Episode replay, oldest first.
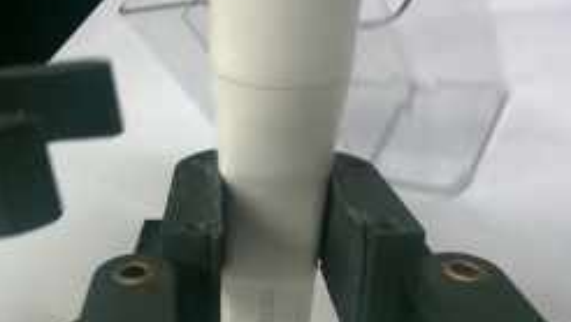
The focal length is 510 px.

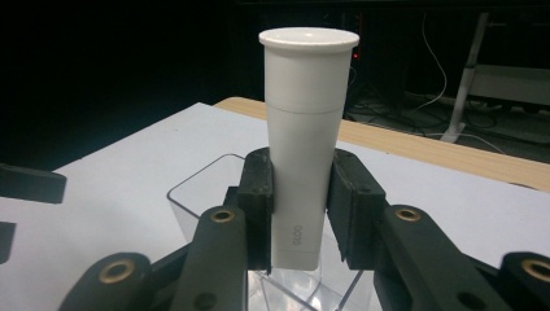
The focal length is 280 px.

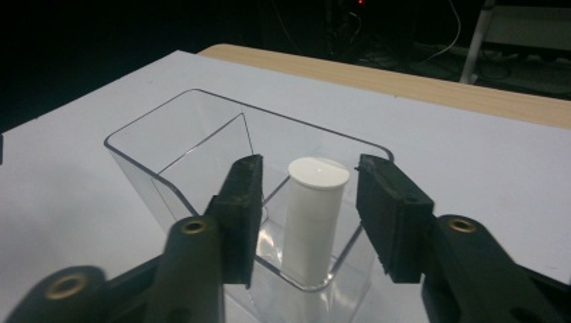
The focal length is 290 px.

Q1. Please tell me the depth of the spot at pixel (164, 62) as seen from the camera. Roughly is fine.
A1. 492 millimetres

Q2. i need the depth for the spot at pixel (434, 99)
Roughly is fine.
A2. 343 millimetres

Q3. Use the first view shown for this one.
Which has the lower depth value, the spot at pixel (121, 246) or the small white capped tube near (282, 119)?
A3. the small white capped tube near (282, 119)

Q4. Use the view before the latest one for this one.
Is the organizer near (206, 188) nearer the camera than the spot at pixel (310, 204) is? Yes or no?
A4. no

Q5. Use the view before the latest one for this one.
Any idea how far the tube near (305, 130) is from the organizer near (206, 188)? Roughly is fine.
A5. 141 millimetres

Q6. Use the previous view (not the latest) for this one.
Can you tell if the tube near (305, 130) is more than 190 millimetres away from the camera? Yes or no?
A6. no

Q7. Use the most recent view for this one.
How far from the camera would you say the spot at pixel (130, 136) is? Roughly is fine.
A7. 151 millimetres

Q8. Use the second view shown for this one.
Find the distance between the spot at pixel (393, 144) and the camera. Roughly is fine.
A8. 412 millimetres

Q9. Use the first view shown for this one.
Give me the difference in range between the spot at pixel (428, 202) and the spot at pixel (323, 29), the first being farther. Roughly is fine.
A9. 131 millimetres

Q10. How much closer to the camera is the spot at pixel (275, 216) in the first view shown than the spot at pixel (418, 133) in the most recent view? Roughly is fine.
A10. 183 millimetres

